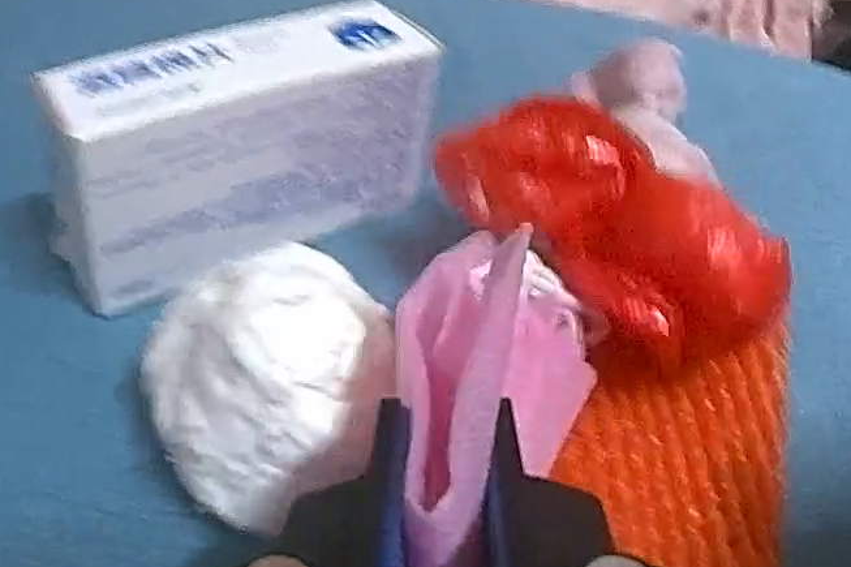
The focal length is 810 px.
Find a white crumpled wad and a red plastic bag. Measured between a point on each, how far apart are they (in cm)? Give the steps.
White crumpled wad: pixel (269, 382), depth ≈ 13.9 cm
Red plastic bag: pixel (620, 226), depth ≈ 17.4 cm
Gap in the image plane ≈ 7.5 cm
Depth gap = 17.4 - 13.9 = 3.5 cm
Total distance = √(gap in the image plane² + depth gap²) = √(7.5² + 3.5²) = 8.3 cm
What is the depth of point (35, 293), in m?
0.20
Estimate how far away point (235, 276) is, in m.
0.15
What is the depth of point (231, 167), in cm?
19.1
